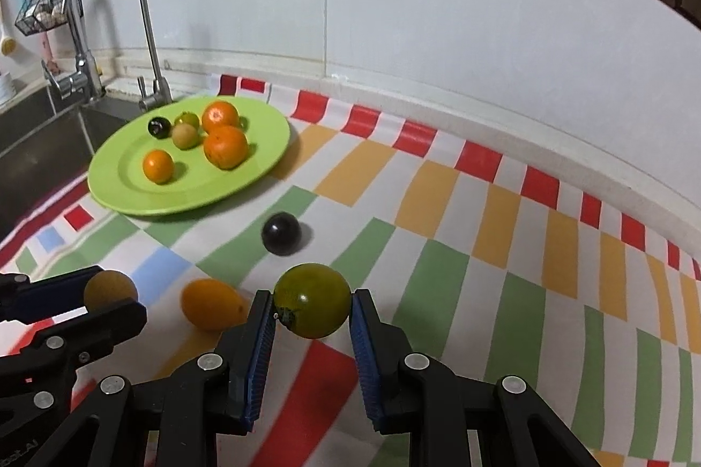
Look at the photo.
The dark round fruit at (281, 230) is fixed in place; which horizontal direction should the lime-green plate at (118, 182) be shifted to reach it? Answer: right
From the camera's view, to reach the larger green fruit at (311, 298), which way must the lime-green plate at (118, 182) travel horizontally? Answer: right
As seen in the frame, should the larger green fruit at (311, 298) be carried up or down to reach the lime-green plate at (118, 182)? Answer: up
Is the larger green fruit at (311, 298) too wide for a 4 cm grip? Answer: No
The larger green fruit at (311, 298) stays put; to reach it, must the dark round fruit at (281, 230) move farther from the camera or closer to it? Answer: closer
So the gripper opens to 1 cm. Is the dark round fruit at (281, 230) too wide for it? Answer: Yes
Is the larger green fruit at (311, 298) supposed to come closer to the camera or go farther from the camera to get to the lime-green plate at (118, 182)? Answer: farther
